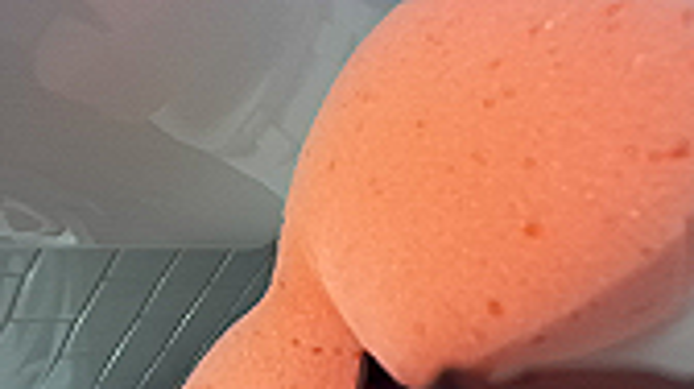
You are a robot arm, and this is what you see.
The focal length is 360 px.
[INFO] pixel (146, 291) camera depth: 55.1 centimetres.
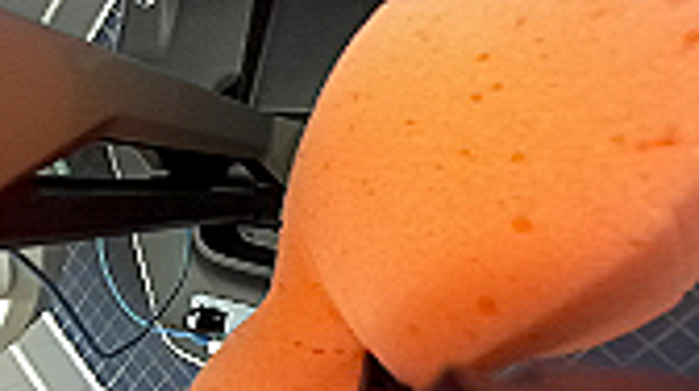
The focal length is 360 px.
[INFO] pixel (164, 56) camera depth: 50.3 centimetres.
